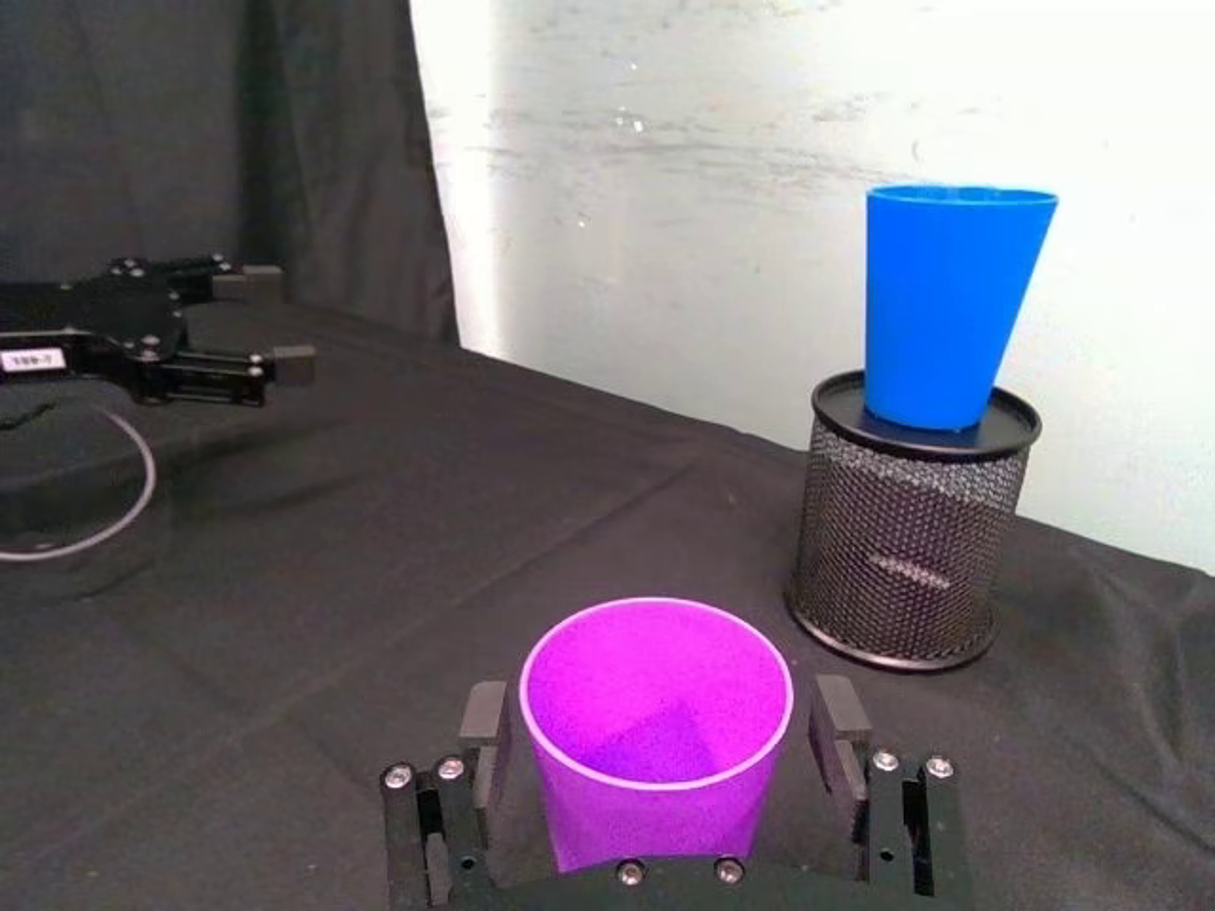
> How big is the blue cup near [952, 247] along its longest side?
9.3 cm.
